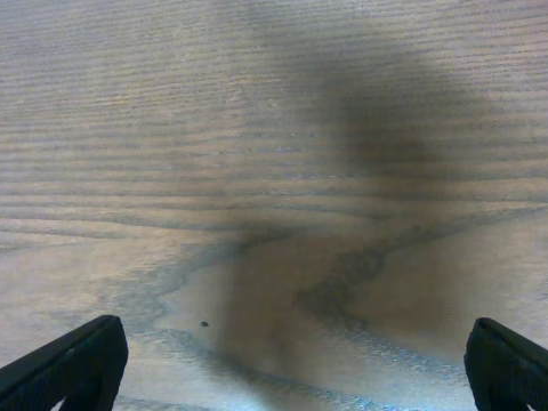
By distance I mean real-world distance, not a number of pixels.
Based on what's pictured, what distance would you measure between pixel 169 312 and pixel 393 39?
17.5 cm

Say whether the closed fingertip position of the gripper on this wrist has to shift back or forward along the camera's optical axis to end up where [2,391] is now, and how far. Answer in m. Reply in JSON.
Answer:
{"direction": "back", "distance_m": 0.033}

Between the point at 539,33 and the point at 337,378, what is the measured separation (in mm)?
188

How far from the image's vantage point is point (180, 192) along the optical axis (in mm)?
191

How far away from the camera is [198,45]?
0.21 m

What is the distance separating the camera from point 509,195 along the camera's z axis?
0.518 ft

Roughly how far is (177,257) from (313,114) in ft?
0.32

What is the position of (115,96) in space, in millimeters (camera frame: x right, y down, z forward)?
(-89, -62, 213)

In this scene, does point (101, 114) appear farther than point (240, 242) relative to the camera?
Yes

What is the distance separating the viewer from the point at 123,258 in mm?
188

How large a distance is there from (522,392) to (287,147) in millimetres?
139

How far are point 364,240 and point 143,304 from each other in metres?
0.11

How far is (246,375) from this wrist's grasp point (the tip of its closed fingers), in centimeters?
8.1

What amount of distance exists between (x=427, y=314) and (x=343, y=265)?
4.1cm

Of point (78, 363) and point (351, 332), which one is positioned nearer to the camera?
point (78, 363)

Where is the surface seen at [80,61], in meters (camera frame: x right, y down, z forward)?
(-0.115, -0.086, 0.225)

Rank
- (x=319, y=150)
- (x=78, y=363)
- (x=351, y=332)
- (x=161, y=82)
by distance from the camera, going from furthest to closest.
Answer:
(x=161, y=82) → (x=319, y=150) → (x=351, y=332) → (x=78, y=363)

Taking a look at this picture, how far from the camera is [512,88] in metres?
0.17

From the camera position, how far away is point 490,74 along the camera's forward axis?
6.78 inches

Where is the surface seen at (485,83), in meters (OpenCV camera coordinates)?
(0.102, -0.058, 0.172)

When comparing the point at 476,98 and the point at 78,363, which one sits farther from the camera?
the point at 476,98

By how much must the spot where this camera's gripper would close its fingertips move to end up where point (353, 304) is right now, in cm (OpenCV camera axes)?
(3.1, 0.9, 6.6)

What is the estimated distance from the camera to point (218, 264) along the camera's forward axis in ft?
0.58

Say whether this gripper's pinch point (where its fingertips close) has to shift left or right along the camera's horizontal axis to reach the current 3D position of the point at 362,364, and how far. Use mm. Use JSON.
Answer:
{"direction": "right", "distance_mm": 34}

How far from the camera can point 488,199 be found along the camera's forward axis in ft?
0.52

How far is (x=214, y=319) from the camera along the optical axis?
0.564 feet

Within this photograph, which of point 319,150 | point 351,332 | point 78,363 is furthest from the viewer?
point 319,150
